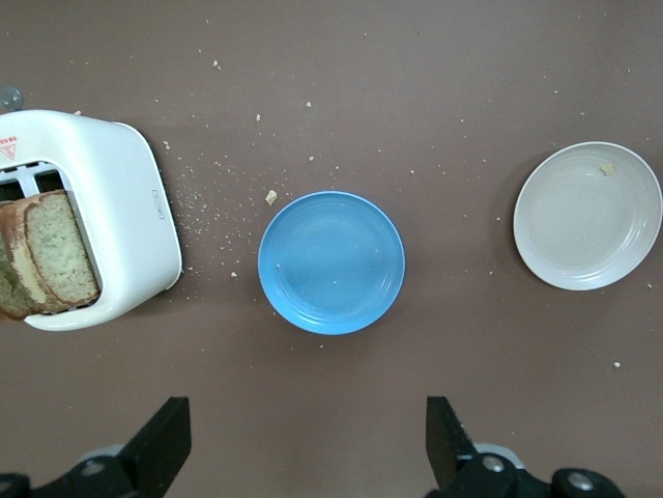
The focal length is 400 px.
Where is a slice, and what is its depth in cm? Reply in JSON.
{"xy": [47, 251], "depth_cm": 37.7}
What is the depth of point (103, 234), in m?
0.400
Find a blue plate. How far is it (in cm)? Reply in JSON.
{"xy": [329, 254], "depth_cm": 55.6}
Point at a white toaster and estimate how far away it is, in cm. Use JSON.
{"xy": [102, 161], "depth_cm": 41.0}
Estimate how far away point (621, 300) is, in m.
0.571
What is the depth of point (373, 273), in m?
0.558
